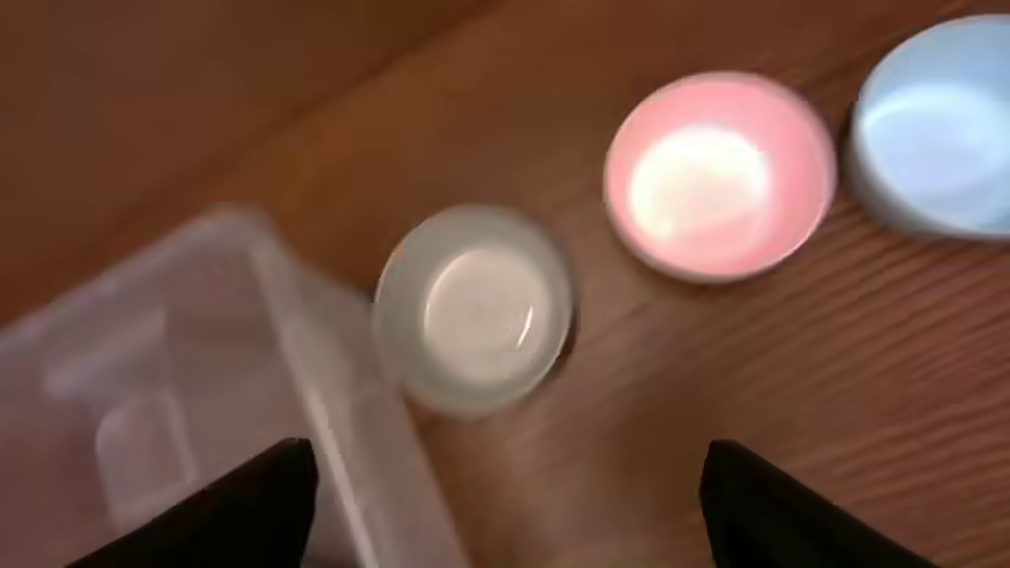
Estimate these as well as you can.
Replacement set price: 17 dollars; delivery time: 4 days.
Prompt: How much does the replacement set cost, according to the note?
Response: 17 dollars

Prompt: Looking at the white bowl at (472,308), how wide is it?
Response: 13.5 centimeters

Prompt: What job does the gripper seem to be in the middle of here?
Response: Possibly picking up or sorting bowls

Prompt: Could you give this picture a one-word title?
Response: Bowls

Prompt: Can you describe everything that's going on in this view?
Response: Three small bowls, one greyish white, one pink and one light blue, sit in a slanting row on a brown wood-grain surface. A translucent plastic container fills the lower left, and two dark gripper fingers poke in from the bottom edge. The picture is rather blurry.

